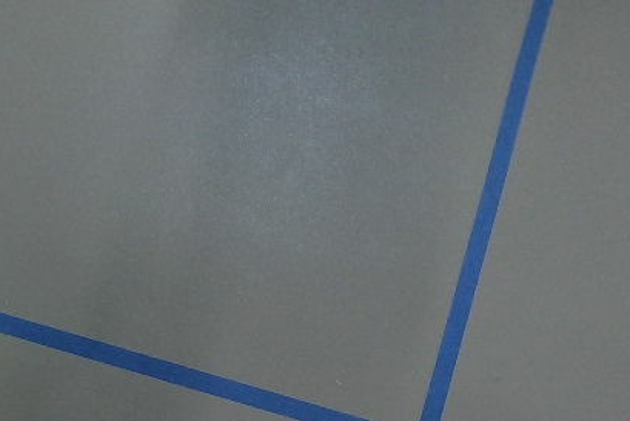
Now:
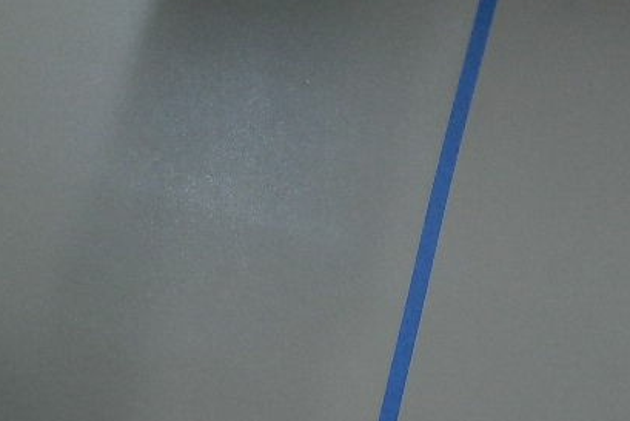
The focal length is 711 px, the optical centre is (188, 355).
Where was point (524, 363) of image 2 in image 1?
[610, 255]
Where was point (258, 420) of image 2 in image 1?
[321, 308]
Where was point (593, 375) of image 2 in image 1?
out of view
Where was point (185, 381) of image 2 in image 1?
[247, 266]
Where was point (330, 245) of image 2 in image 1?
[403, 128]
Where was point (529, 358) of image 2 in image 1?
[616, 250]
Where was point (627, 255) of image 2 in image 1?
out of view
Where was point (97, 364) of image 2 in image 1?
[157, 247]
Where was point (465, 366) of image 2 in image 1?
[546, 257]
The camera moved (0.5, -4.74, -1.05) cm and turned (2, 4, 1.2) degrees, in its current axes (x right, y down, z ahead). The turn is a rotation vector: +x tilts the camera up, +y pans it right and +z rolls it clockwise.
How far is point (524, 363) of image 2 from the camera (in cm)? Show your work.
In image 1: (610, 255)
Lens distortion: small
With the camera's turn undone = (610, 255) rotated by (-2, -4, -1.2) degrees = (542, 276)
Parallax in y = 276 - 363 = -87 px
Pixels from centre = 276 - 355 = -79 px
Depth = (focal length · move down - pixels from centre · move ahead) / parallax = (711 · (-4.74) - (-79) · (-1.05)) / (-87) = (-3370.14 - 82.95) / (-87) = -3453.09 / (-87) = 39.7 cm
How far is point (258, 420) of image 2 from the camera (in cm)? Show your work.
In image 1: (321, 308)
Lens distortion: small
With the camera's turn undone = (321, 308) rotated by (-2, -4, -1.2) degrees = (269, 331)
Parallax in y = 331 - 420 = -89 px
Pixels from centre = 331 - 355 = -24 px
Depth = (focal length · move down - pixels from centre · move ahead) / parallax = (711 · (-4.74) - (-24) · (-1.05)) / (-89) = (-3370.14 - 25.2) / (-89) = -3395.34 / (-89) = 38.1 cm
